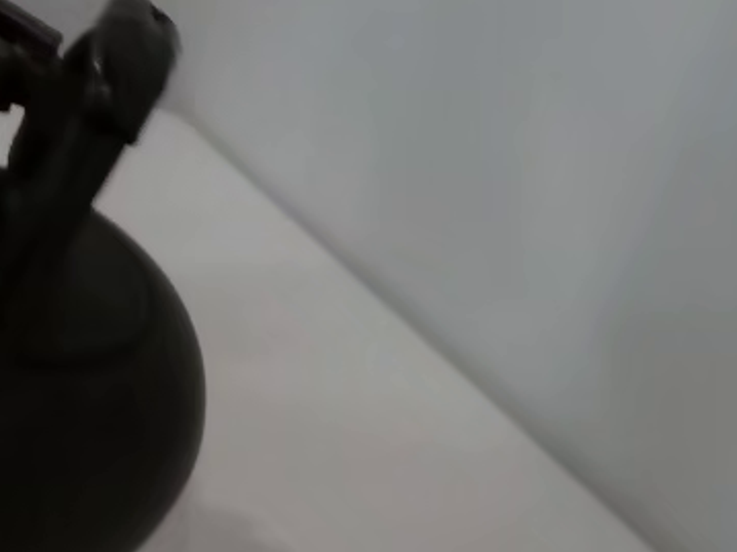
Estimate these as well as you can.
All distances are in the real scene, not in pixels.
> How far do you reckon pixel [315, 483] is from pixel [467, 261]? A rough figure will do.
My estimate is 149 mm.
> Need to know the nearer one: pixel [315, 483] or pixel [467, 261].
Pixel [315, 483], by the look of it.
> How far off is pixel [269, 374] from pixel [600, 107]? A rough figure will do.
The distance is about 183 mm.
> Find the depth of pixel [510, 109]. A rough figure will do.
Its depth is about 548 mm.
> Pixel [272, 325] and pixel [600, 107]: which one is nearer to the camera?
Pixel [600, 107].
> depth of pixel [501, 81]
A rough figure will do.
The depth is 550 mm.
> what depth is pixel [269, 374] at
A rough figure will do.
Estimated at 548 mm.
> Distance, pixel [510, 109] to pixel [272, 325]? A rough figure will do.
Best guess: 151 mm.
